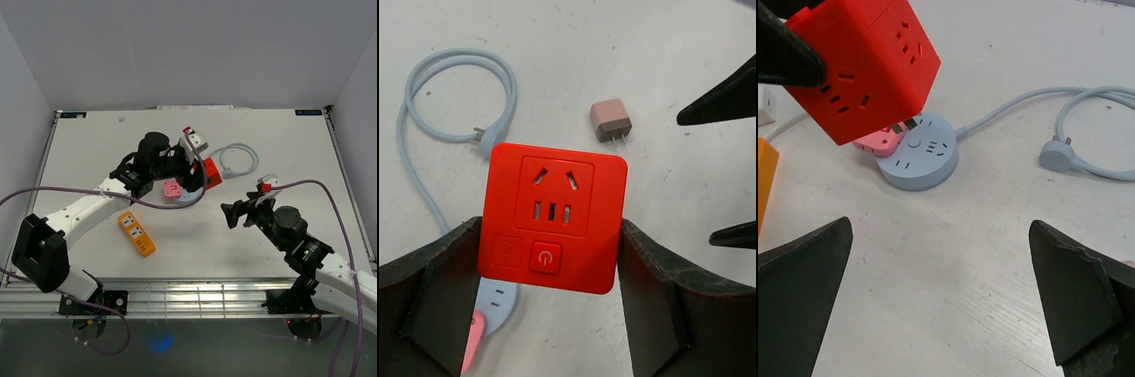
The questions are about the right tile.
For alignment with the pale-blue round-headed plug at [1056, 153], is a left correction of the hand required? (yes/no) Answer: No.
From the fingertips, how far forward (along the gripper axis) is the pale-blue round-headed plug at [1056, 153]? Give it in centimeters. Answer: 16.5
